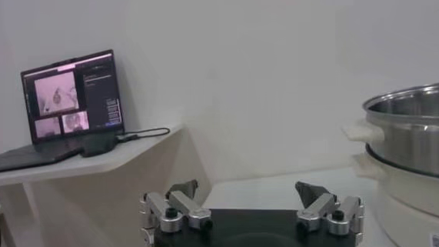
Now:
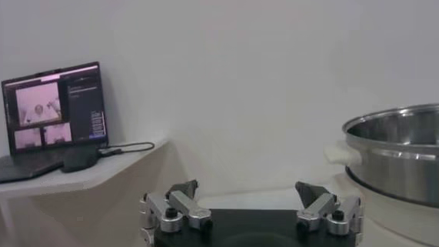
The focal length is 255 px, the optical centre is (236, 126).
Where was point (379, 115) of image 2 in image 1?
[402, 93]
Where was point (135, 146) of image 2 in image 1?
[151, 132]
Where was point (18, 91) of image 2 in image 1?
[36, 82]
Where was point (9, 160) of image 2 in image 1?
[31, 147]
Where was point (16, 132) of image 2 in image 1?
[36, 121]
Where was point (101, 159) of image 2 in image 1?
[119, 145]
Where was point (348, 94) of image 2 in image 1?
[366, 74]
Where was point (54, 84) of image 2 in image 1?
[71, 73]
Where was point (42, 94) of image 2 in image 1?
[59, 83]
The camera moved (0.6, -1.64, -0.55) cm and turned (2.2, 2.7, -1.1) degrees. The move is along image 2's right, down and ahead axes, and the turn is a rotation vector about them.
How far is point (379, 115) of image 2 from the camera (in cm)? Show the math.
In image 1: (402, 93)
Lens distortion: small
Without the rotation = (402, 93) rotated by (-2.2, -2.7, 1.1) degrees = (385, 107)
Shift in y = 107 - 115 = -8 px, too small to triangulate
Depth by eye ≈ 48.7 cm
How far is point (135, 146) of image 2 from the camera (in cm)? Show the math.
In image 1: (151, 132)
Lens distortion: small
Without the rotation = (151, 132) rotated by (-2.2, -2.7, 1.1) degrees = (137, 140)
Shift in y = 140 - 146 = -6 px, too small to triangulate
Depth by eye ≈ 67.2 cm
